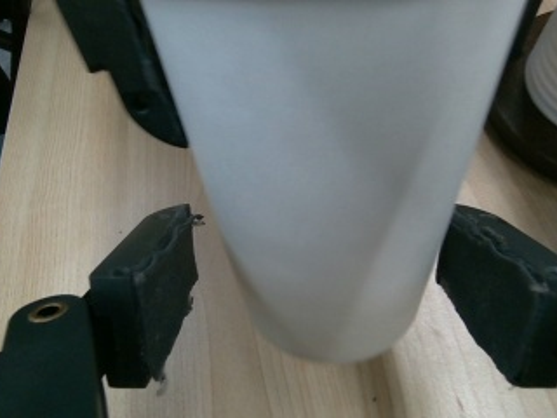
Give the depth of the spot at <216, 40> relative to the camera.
0.057 m
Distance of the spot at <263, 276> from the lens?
0.093 m
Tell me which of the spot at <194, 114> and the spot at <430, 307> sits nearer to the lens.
The spot at <194, 114>
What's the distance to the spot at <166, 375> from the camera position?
0.155 m
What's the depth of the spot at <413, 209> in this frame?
0.065 m
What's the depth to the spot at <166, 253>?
0.080 m
